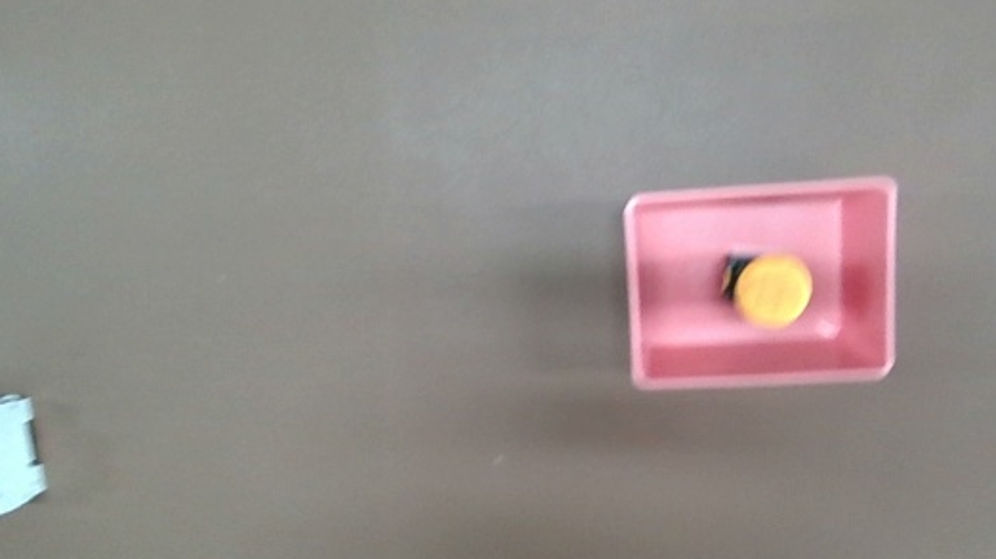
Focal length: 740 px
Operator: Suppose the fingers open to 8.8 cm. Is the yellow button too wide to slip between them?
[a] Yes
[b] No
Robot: b
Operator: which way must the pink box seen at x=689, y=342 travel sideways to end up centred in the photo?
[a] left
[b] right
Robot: a
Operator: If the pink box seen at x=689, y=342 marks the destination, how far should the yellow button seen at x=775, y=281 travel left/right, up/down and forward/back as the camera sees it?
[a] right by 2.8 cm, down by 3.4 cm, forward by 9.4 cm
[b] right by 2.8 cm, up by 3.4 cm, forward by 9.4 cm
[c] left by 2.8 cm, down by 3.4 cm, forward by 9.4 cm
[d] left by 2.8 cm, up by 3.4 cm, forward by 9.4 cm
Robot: c
